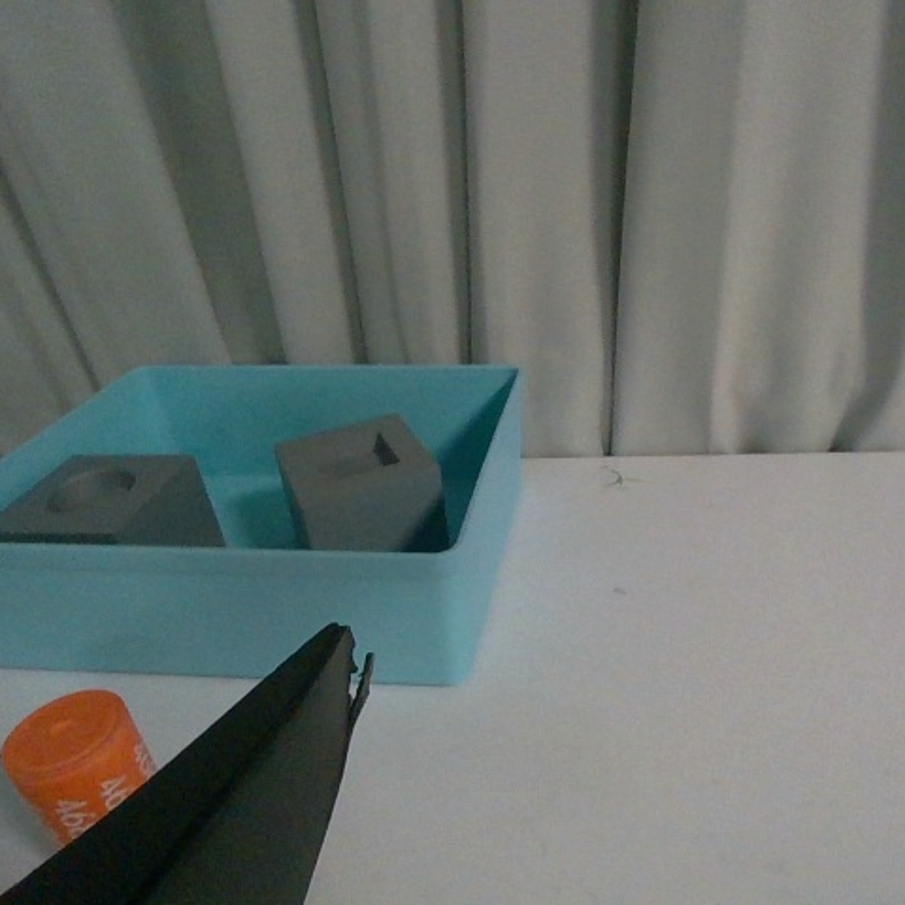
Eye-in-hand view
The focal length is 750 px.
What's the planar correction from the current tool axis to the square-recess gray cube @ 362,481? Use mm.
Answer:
Left 138 millimeters, down 181 millimeters.
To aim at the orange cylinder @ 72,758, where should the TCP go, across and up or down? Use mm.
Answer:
Left 211 millimeters, down 188 millimeters.
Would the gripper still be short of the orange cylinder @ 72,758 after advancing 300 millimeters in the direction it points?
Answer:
No.
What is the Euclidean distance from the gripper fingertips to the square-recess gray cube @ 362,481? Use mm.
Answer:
402 millimeters.
